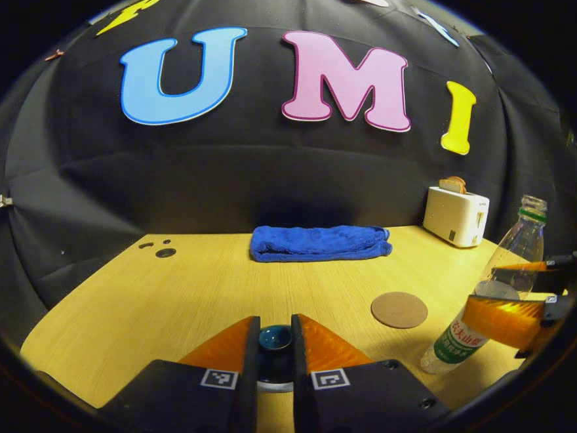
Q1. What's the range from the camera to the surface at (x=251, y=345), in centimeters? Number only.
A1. 9.5

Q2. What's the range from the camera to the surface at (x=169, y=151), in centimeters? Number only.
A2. 43.6

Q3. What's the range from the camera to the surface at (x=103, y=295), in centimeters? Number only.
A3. 25.5

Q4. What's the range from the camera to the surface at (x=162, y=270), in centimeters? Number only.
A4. 38.4

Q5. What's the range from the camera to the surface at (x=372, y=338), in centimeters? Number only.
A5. 22.4

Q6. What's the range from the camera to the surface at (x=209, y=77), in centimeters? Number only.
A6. 35.2

